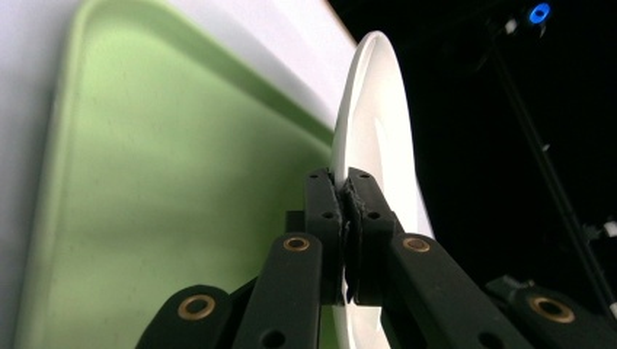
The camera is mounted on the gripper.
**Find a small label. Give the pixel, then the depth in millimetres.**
not in view

**Does this frame include the tray? Write 1 for yes and 0 for no.**
1

**Which lies at the greater depth: point (150, 157) or point (323, 165)?**
point (323, 165)

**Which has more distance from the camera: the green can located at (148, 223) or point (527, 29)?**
not in view

